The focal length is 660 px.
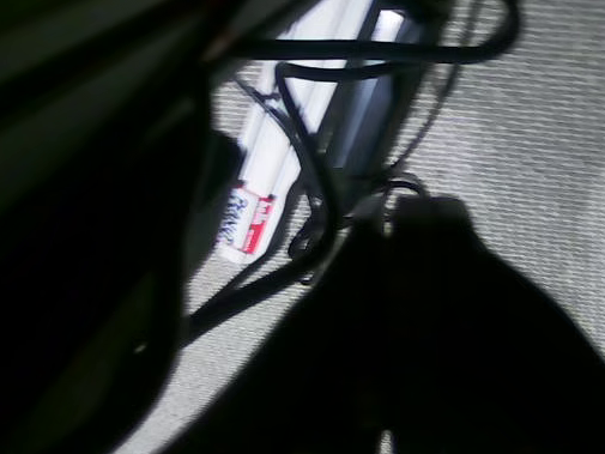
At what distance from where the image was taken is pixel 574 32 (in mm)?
514

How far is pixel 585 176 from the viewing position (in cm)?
57.0

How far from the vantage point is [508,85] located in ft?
1.81

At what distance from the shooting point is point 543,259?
625mm

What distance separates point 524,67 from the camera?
541mm

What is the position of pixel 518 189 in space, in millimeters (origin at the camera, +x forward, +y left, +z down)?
(598, -203, -36)

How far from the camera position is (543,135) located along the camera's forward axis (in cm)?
56.4

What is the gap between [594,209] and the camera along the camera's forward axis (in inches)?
22.89

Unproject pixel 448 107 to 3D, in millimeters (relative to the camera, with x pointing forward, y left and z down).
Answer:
(578, -131, -107)

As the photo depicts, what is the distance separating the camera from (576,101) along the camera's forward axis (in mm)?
540

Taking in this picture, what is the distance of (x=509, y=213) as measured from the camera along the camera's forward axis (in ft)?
2.01
